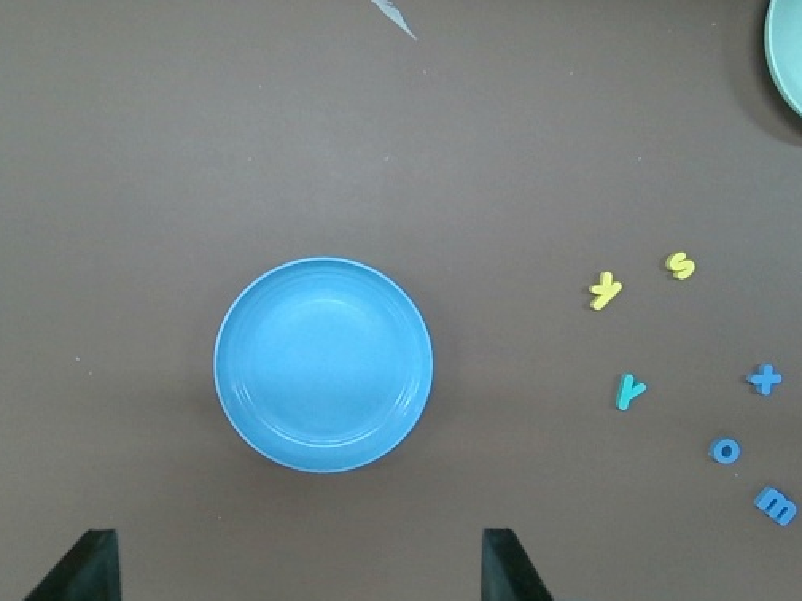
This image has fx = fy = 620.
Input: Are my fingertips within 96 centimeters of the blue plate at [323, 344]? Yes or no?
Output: yes
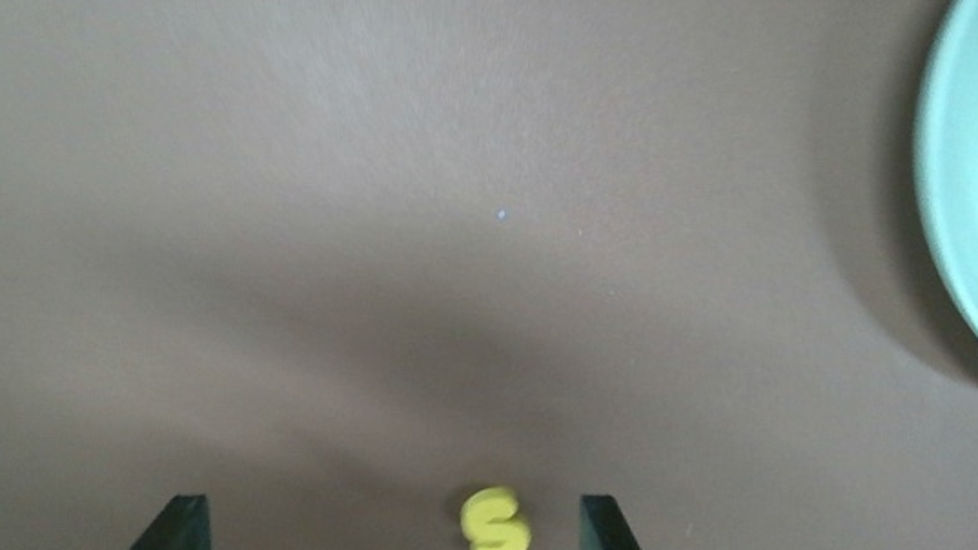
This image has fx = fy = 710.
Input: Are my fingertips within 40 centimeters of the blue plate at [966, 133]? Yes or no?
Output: yes
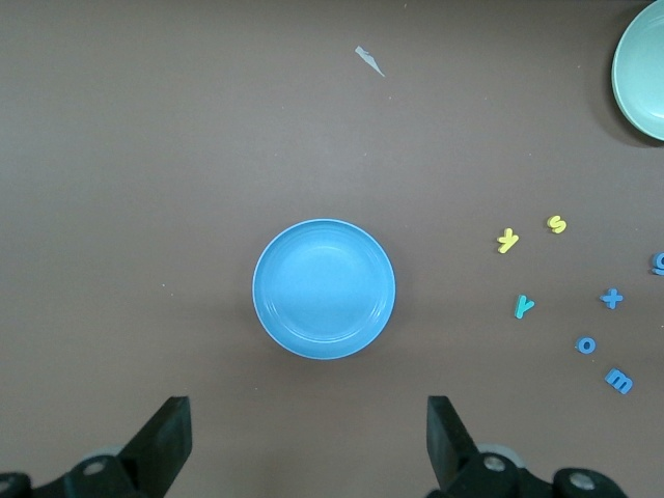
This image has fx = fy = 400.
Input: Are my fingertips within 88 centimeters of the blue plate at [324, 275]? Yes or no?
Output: yes
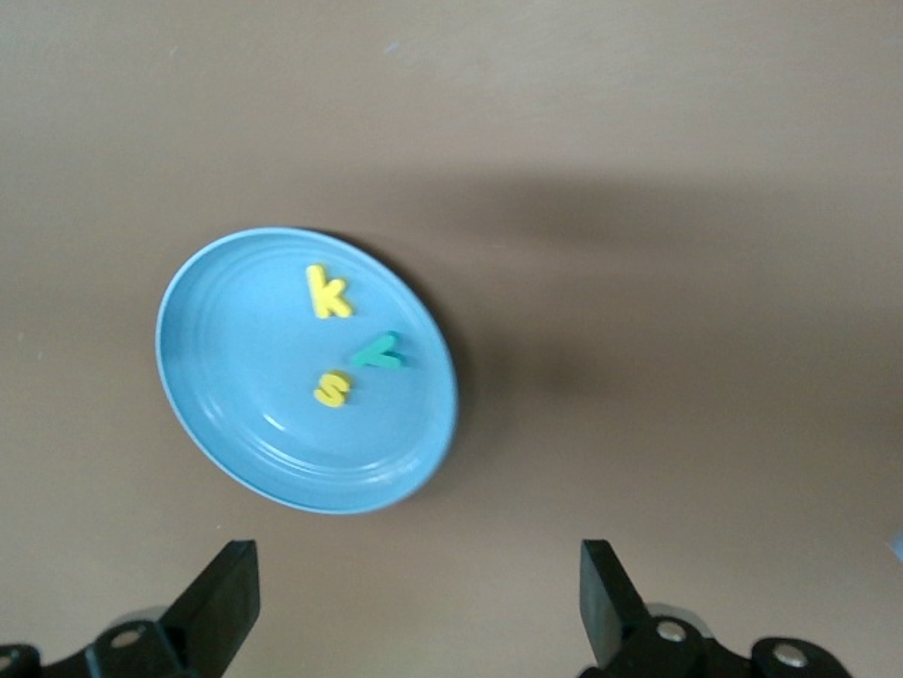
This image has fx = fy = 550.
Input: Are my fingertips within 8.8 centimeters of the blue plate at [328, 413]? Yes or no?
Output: no
